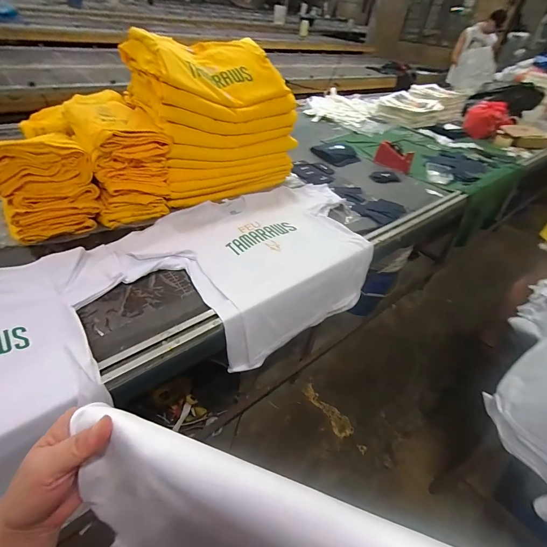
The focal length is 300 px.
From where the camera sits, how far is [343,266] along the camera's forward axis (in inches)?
38.04

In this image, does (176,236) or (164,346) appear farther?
(176,236)

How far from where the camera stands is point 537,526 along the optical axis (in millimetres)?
1016

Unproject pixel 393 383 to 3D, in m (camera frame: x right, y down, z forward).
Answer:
(0.604, 0.553, 1.516)

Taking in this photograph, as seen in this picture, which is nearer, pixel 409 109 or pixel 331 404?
pixel 331 404

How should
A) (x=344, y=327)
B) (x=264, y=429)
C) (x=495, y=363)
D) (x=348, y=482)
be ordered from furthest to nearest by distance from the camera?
(x=495, y=363) → (x=344, y=327) → (x=264, y=429) → (x=348, y=482)

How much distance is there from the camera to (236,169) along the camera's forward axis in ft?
3.84

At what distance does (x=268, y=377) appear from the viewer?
134.1 centimetres

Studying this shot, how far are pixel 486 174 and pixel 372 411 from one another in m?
1.40

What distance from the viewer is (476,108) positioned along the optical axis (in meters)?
2.26

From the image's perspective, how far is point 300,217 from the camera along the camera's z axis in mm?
1132

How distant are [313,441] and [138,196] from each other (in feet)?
3.97

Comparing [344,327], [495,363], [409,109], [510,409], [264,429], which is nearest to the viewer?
[510,409]

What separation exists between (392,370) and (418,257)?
39.35 inches

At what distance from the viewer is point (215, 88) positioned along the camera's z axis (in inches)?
40.44

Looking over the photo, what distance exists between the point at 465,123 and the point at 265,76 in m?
1.92

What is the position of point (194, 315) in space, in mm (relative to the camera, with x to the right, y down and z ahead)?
(-200, 105, 755)

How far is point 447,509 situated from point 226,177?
1.58 meters

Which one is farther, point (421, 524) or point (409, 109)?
point (409, 109)

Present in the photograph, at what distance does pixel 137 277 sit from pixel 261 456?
900mm

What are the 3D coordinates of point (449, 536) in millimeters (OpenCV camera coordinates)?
(679, 1016, 1161)

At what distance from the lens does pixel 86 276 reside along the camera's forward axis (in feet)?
2.62

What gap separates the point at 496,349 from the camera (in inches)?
69.47
